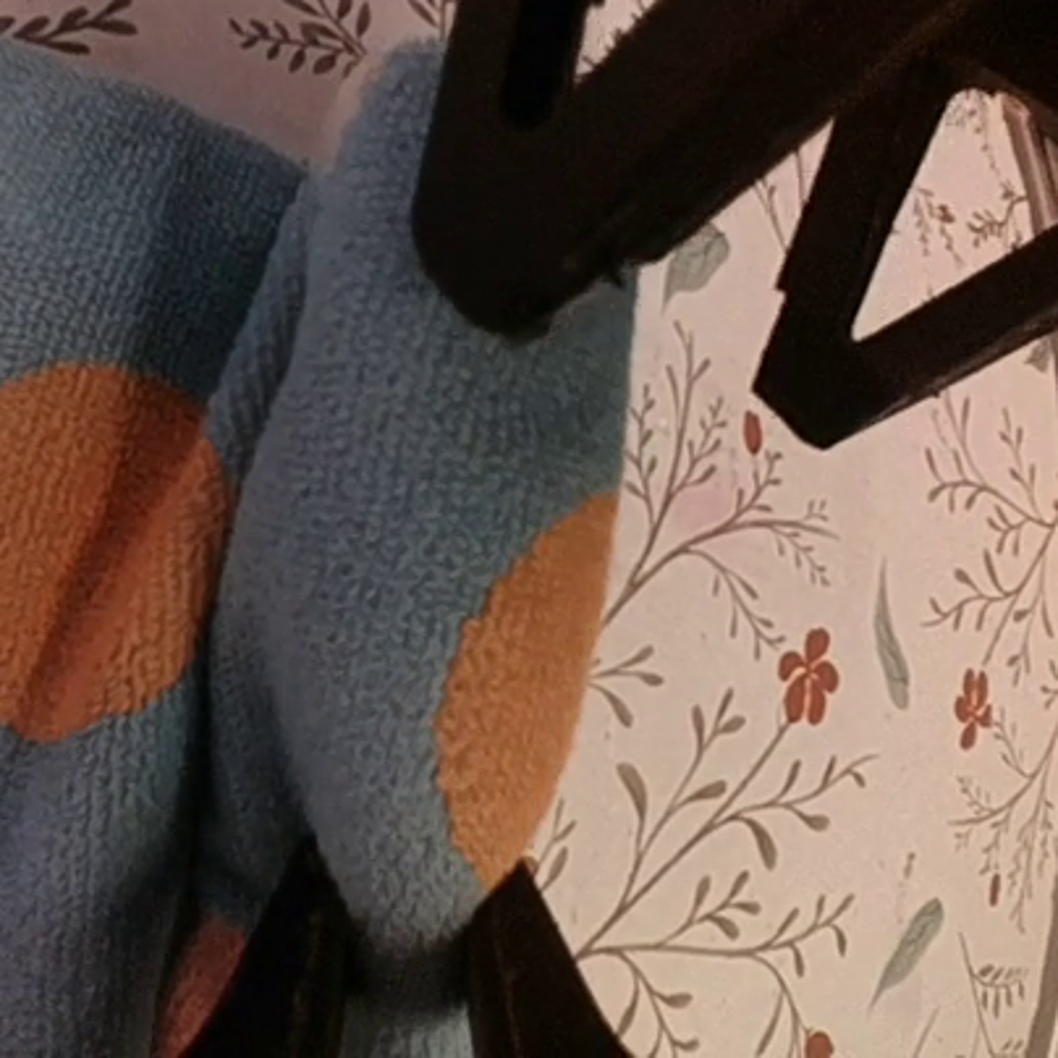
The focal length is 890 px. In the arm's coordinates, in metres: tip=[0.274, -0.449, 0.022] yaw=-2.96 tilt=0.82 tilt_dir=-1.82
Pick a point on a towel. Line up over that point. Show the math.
Towel: at (72, 532)
Spot straight below the gripper: (407, 868)
Error right in the picture: about -0.038 m
Error up in the picture: about 0.037 m
Picture right, in the arm's axes = (cos(yaw), sin(yaw)) = (cos(-2.96), sin(-2.96)) = (-0.984, -0.181)
Picture up, in the arm's axes = (-sin(yaw), cos(yaw)) = (0.181, -0.984)
Move = error right * picture right + error up * picture up = -0.038 * (-0.984, -0.181) + 0.037 * (0.181, -0.984) = (0.044, -0.030) m
New position = tip + move = (0.274, -0.449) + (0.044, -0.030) = (0.318, -0.479) m
Distance to move = sqrt(0.044^2 + (-0.030)^2) = 0.053 m
Already lined up (within 0.02 m)? 0.053 >= 0.02, so no
